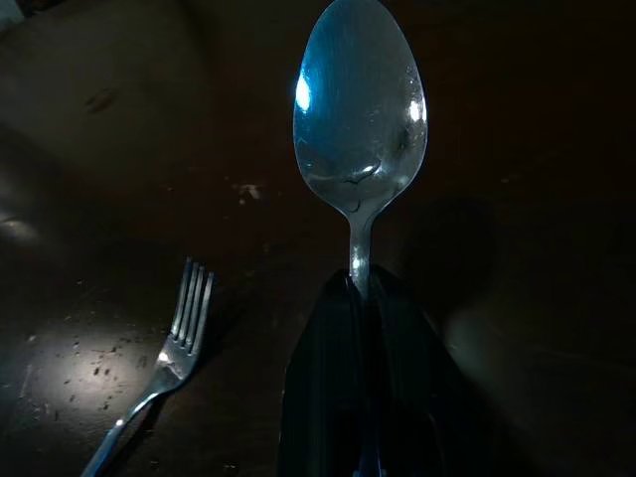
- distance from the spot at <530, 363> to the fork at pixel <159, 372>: 0.132 m
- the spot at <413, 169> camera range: 0.116 m
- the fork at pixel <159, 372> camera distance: 0.156 m
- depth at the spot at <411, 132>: 0.117 m
